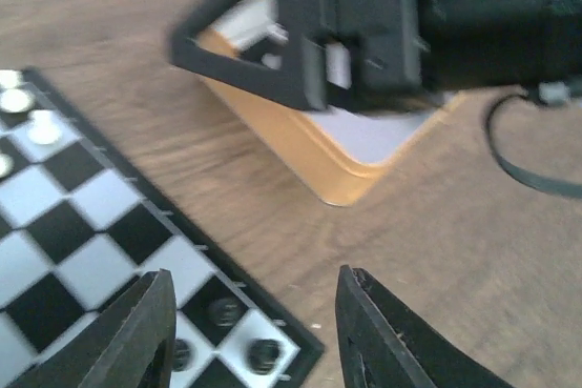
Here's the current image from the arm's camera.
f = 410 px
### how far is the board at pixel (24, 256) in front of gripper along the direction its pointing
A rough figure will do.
I'd say 11 centimeters.

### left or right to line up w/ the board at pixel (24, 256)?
left

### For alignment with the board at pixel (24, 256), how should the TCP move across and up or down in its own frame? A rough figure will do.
You'd move 13 centimeters left and 8 centimeters down.

